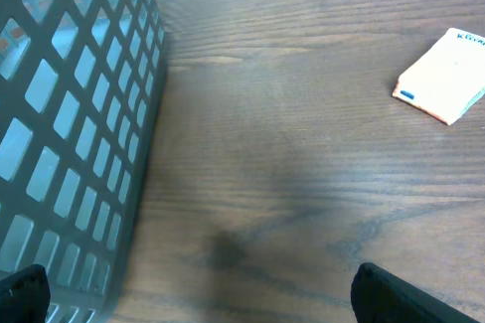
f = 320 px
alignment offset from the gripper's centerline to the basket at (22,73) (inches; use signs: + is right and down)	-3, -2
TCP approach offset of the basket at (22,73) (inches)	3
